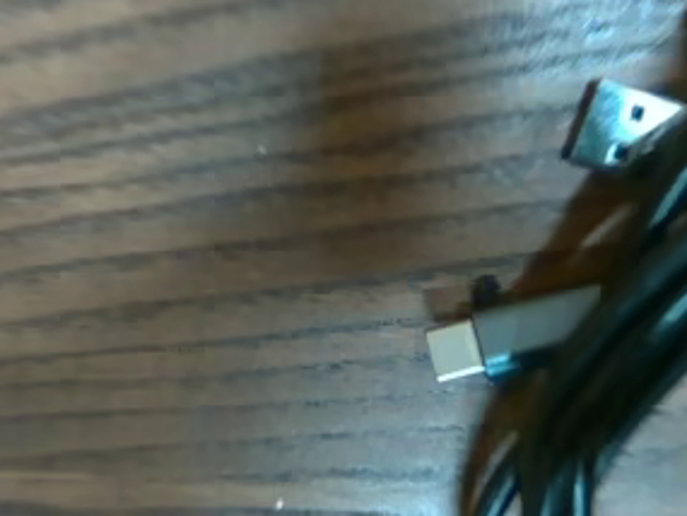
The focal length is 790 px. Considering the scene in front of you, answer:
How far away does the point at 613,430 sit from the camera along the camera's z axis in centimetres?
10.1

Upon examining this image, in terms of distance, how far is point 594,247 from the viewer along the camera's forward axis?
0.382 ft

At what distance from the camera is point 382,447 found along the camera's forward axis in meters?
0.128

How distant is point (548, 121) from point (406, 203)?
0.024m

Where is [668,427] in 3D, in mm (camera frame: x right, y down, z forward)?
(51, 27, 122)

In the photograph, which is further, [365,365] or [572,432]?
[365,365]

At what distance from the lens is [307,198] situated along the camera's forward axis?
0.120 m

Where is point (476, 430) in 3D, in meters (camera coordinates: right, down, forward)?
(0.021, 0.027, 0.125)

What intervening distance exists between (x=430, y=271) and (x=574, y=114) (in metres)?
0.032

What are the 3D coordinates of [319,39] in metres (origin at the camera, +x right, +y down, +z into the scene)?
(-0.003, -0.032, 0.114)

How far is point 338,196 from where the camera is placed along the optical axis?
119 mm

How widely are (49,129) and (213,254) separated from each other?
0.032m

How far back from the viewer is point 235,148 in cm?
11.9

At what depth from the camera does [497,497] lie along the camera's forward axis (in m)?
0.122

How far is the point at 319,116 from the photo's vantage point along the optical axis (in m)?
0.116

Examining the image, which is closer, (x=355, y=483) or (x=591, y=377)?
(x=591, y=377)

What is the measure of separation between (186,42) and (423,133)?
3.8 centimetres

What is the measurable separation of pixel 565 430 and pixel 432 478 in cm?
3.2

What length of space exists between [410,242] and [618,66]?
0.040 metres

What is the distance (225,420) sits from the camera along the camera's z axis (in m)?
0.130

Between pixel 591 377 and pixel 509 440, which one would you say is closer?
pixel 591 377
